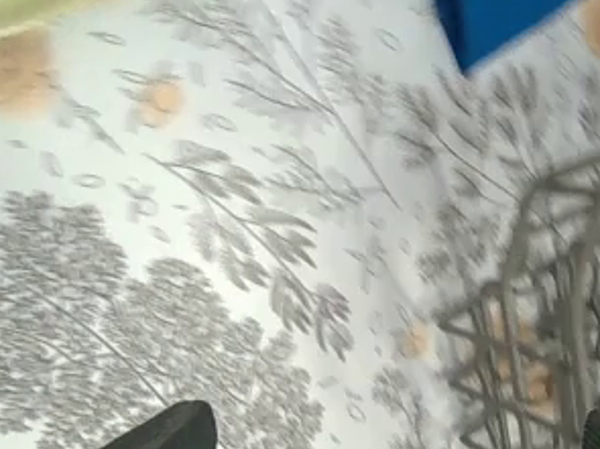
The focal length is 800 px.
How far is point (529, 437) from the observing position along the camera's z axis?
1.241ft

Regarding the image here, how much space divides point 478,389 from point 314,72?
0.531 feet

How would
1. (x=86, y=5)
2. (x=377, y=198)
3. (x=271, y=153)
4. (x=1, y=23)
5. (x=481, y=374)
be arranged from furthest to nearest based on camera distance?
(x=481, y=374), (x=377, y=198), (x=271, y=153), (x=86, y=5), (x=1, y=23)

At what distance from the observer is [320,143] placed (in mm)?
309

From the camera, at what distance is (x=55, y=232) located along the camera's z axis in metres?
0.266

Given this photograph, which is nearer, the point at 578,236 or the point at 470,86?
the point at 470,86

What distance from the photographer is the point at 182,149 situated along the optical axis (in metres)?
0.283

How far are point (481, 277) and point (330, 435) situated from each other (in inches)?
3.88

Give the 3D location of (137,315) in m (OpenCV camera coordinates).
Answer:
(-0.055, 0.032, 0.281)

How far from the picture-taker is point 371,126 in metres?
0.319

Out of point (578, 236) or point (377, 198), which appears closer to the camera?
point (377, 198)

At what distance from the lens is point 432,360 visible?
346 millimetres

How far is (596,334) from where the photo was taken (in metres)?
0.393

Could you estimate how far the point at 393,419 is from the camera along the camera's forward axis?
0.339 meters

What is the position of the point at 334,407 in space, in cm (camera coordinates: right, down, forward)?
(1.4, 7.5, 32.4)

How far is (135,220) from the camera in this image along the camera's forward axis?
0.912ft

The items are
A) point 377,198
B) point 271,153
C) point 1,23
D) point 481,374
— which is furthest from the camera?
point 481,374

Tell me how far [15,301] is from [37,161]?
4.4 centimetres

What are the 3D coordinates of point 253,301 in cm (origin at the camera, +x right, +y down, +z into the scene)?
(-1.7, 2.9, 30.2)

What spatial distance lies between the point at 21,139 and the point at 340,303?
13.1 cm

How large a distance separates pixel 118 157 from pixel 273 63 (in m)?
0.065

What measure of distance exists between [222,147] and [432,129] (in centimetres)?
9.3

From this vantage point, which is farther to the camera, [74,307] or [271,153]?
[271,153]
